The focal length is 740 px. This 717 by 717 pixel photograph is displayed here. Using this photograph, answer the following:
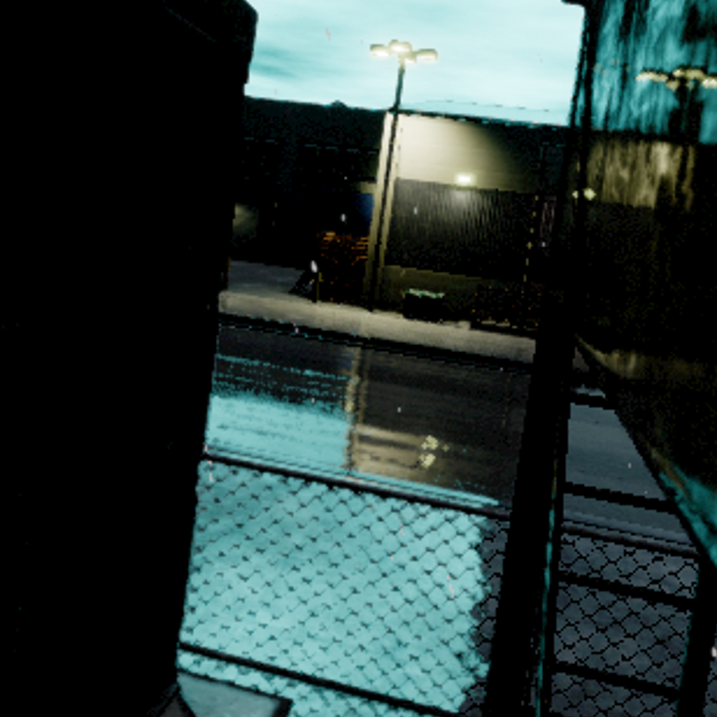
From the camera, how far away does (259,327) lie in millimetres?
22197

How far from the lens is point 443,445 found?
511 inches

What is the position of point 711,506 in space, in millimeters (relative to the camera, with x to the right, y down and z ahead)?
(234, 93, 511)

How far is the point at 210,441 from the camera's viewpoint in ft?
35.0

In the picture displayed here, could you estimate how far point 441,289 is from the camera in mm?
29528

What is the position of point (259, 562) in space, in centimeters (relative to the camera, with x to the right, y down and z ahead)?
(-94, 188, 745)

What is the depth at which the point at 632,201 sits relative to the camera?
3.29 feet

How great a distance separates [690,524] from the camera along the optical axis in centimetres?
56

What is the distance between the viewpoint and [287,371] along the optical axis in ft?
56.1

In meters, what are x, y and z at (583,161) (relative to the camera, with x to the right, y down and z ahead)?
(0.56, -0.50, 1.81)

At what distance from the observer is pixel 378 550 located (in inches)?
317

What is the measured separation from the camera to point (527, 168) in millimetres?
28071
